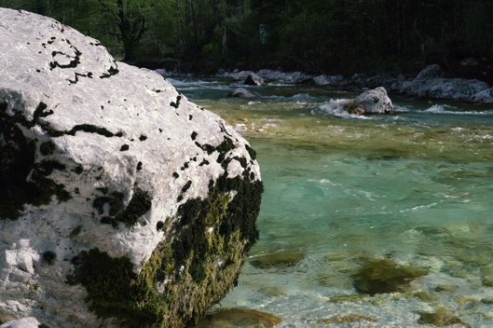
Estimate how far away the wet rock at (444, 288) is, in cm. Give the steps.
Endpoints: (435, 287), (454, 288)
Actual size ≈ 14.5 cm
Size in the image = sqrt((454 - 435)^2 + (288 - 287)^2) = 19 px
Focal length ≈ 530 px
Depth = focal length * actual size / size in the image = 530 * 14.5 / 19 = 404.5 cm
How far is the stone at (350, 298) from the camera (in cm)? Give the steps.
Endpoints: (328, 299), (366, 297)
Actual size ≈ 26.9 cm
Size in the image = sqrt((366 - 328)^2 + (299 - 297)^2) = 38 px
Depth = focal length * actual size / size in the image = 530 * 26.9 / 38 = 375.2 cm
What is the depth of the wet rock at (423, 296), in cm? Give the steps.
Endpoints: (413, 292), (436, 300)
Actual size ≈ 17.3 cm
Size in the image = sqrt((436 - 413)^2 + (300 - 292)^2) = 24 px
Depth = focal length * actual size / size in the image = 530 * 17.3 / 24 = 382.0 cm
